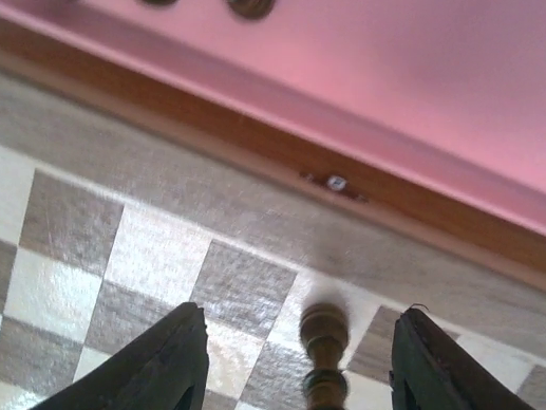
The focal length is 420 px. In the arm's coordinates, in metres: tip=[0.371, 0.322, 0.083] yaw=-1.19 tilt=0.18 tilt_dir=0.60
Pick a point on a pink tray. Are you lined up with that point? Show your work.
Pink tray: pixel (462, 61)
Where the gripper would land: (310, 249)
Gap right in the image: about 0.050 m
Gap up in the image: about 0.060 m
Image right, in the arm's axes = (cos(yaw), sin(yaw)) = (cos(-1.19), sin(-1.19)) = (0.372, -0.928)
Image up, in the arm's axes = (-sin(yaw), cos(yaw)) = (0.928, 0.372)
Move = gap right * image right + gap up * image up = 0.050 * (0.372, -0.928) + 0.060 * (0.928, 0.372) = (0.074, -0.024) m
Goal = tip + move = (0.371, 0.322) + (0.074, -0.024) = (0.445, 0.298) m
Length of the move = sqrt(0.074^2 + (-0.024)^2) = 0.078 m
Lined up (within 0.02 m)? 0.078 >= 0.02, so no
